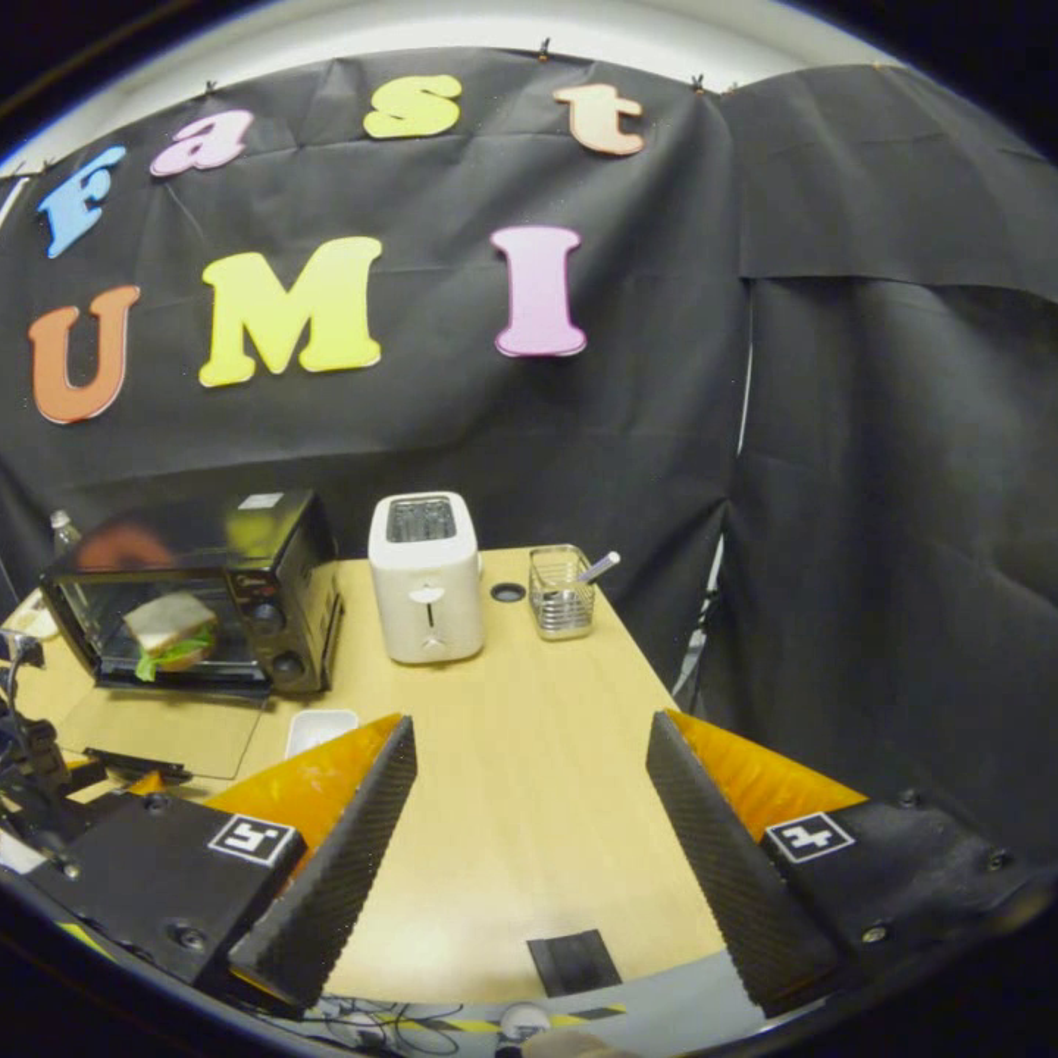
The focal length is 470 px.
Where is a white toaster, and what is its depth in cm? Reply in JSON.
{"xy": [426, 560], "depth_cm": 50.6}
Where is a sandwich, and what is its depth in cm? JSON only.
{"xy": [172, 626], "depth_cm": 42.2}
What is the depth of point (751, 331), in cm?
80.9
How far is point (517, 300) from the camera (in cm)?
72.7
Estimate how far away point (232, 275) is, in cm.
61.7
